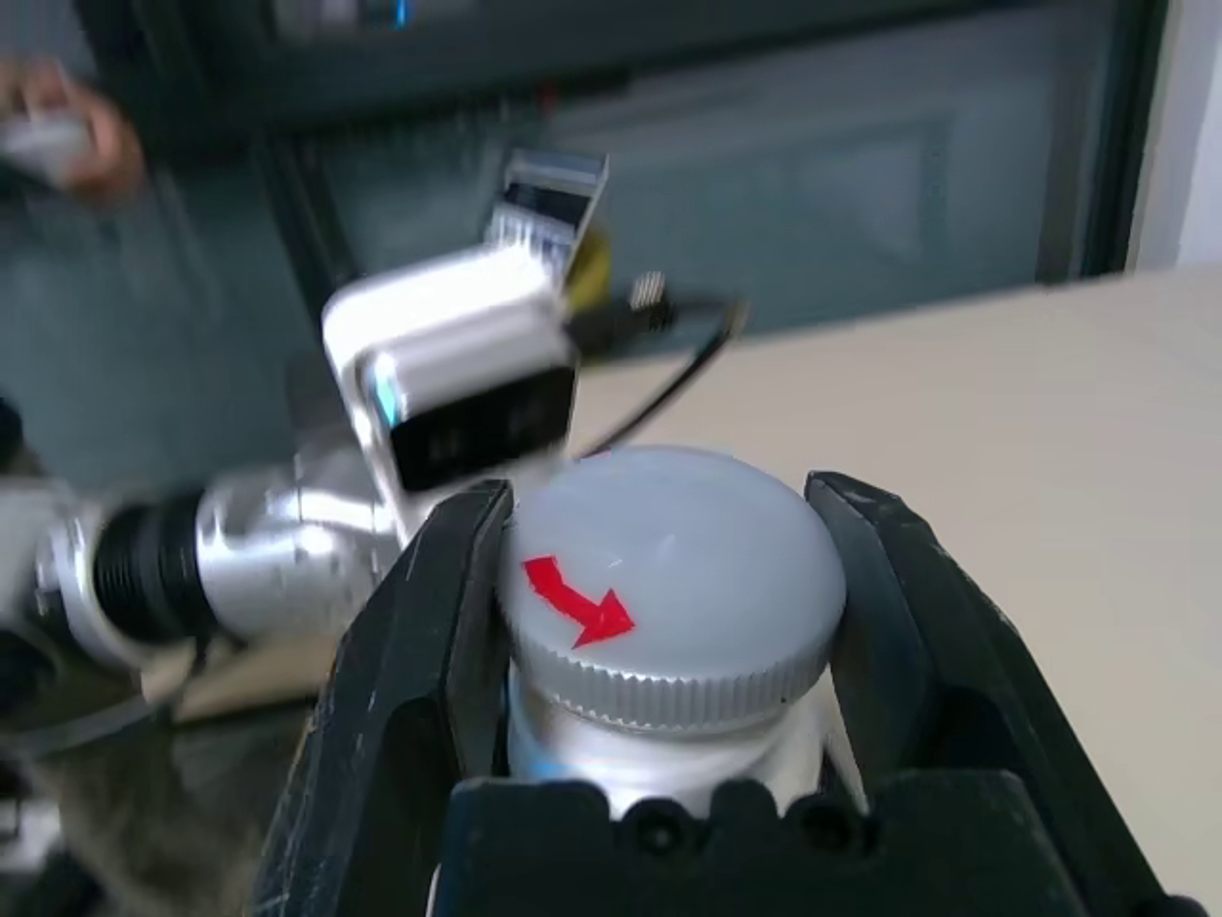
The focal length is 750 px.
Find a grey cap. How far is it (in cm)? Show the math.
Pixel: (673, 581)
Opposite edges: (500, 581), (844, 597)
Apparent span = √((844 − 500)² + (597 − 581)²) = 344 px
Physical span ≈ 4.6 cm
Distance = focal length × physical span ÷ apparent span = 750 × 4.6 ÷ 344 = 10.0 cm
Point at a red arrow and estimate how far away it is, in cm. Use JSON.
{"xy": [604, 619], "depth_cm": 9.5}
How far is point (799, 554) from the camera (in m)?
0.104
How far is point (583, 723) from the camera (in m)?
0.098
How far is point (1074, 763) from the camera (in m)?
0.070
